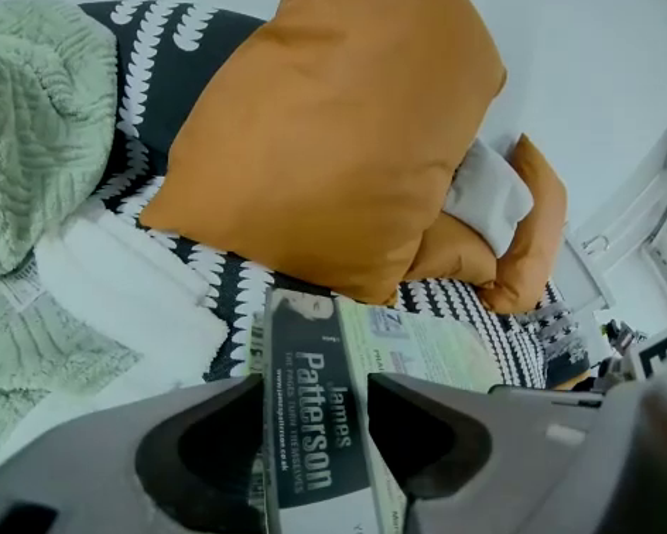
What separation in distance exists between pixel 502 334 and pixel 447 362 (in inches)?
21.80

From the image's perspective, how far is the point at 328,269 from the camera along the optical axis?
0.260 metres

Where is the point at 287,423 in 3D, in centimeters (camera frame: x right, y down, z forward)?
(-2.0, 7.1, 8.1)

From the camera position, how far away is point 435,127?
198 millimetres

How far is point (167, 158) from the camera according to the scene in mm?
274

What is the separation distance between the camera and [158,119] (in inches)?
9.11

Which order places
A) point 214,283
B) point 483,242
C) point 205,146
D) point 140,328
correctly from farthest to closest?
point 483,242, point 214,283, point 205,146, point 140,328

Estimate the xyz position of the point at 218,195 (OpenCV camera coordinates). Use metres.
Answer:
(-0.113, -0.071, 0.188)

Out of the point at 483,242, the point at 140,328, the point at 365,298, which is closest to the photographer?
the point at 140,328

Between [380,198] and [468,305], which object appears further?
[468,305]

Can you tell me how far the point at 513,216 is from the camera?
17.57 inches

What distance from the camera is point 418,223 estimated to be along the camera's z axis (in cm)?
26.0

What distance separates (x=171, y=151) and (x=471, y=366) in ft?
1.181

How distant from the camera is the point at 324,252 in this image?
0.788 ft

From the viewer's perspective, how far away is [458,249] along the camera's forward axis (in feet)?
1.387

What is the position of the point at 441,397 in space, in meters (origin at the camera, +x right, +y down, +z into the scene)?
(0.038, 0.045, 0.063)

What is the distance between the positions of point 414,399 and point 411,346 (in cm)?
6.9

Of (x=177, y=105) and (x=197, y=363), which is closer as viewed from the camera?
(x=197, y=363)

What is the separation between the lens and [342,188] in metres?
0.198

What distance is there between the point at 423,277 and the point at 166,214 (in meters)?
0.453

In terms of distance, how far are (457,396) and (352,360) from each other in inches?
2.16

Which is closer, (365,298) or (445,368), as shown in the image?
(445,368)

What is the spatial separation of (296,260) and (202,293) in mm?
110
